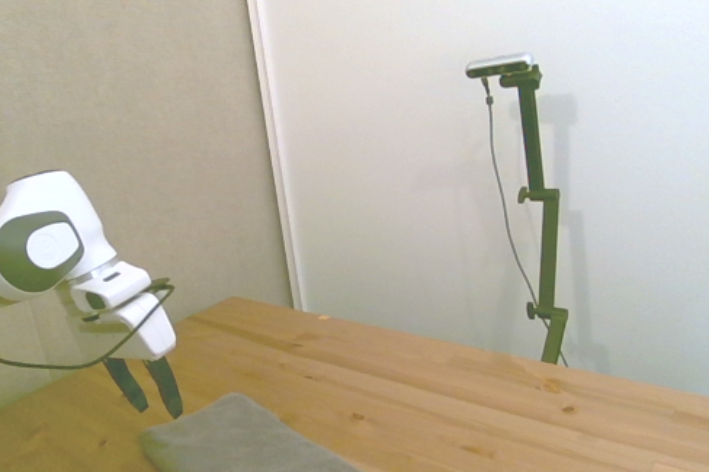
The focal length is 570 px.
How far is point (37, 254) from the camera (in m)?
0.595
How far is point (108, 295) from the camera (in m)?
0.653
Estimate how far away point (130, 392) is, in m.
0.785
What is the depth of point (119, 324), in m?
0.695
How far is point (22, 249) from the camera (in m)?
0.584
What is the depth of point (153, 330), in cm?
66.7
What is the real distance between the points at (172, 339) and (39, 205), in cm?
21.2
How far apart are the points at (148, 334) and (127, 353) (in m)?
0.071
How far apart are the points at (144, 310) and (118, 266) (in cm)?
7.6
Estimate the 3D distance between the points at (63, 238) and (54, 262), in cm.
2.9
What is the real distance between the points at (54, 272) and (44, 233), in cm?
4.3
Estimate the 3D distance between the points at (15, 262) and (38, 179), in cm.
11.7
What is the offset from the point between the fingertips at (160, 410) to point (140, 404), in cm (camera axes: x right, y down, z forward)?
-3.4, -0.1, 2.3
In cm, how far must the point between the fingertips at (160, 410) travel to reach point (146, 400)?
4.2
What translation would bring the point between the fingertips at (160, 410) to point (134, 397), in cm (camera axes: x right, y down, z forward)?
-4.1, -1.3, 1.8
